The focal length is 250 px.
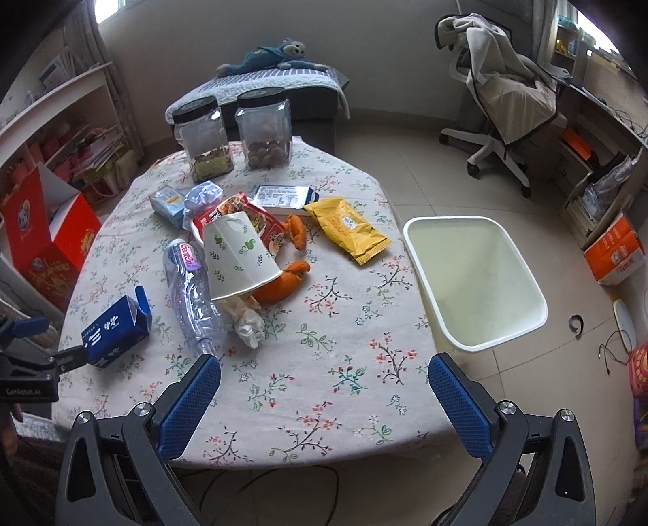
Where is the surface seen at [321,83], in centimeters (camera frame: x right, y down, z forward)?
(-1.1, -56.7, 53.5)

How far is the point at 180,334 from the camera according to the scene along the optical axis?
27.0cm

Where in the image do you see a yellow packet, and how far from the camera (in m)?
(345,229), 0.351 m

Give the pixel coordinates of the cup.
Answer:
[239,254]

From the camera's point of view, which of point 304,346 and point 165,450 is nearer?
point 165,450

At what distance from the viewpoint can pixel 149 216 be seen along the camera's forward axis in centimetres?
39.7

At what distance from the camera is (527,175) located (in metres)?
1.036

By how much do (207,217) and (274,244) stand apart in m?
0.103

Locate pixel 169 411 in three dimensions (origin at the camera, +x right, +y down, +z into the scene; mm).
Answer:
(-53, 43, 65)

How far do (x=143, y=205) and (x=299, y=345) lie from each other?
1.523 feet

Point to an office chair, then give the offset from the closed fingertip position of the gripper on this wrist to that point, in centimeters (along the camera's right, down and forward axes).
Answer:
[499,109], offset (64.6, -68.8, 45.5)

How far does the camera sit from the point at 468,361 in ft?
1.652

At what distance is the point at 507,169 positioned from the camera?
3.392ft

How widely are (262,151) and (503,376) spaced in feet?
2.473

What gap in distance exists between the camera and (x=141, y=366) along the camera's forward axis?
9.59 inches

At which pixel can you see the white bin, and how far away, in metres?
(473, 279), 0.468 metres

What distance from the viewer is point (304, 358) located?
26.0 cm

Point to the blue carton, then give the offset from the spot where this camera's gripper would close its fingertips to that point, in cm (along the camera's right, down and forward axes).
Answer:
(116, 329), offset (-26.3, 2.1, 9.8)

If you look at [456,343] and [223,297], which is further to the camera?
[456,343]

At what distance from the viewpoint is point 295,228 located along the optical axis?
338 mm

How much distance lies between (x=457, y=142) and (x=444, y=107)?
10.63 inches

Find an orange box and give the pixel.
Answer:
(616,252)

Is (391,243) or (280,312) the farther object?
(391,243)
